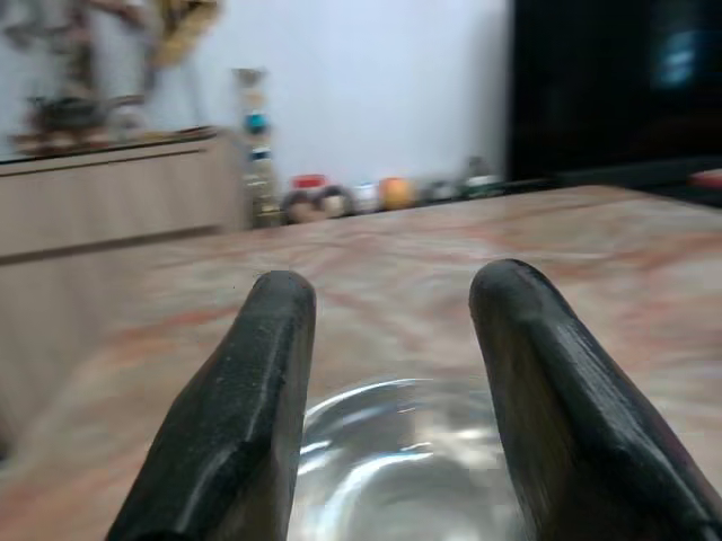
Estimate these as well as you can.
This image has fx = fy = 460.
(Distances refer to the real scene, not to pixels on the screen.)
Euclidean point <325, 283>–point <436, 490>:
34 centimeters
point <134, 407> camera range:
36 centimeters
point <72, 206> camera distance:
84 centimeters
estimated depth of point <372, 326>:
44 centimeters
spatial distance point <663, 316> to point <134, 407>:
46 centimeters
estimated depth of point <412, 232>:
78 centimeters
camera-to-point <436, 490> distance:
25 centimeters
